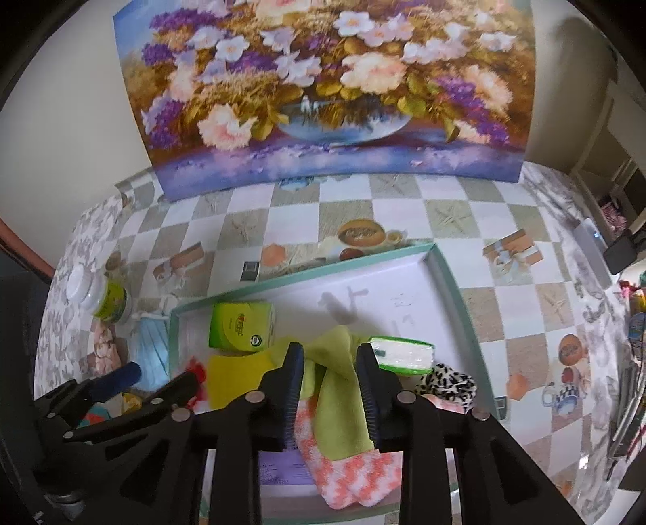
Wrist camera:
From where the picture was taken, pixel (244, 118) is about 26.0 cm away.
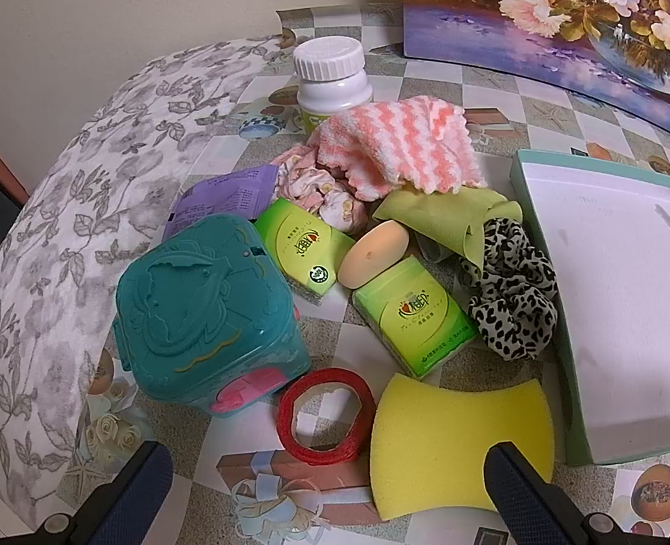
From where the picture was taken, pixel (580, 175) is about 26.3 cm away.
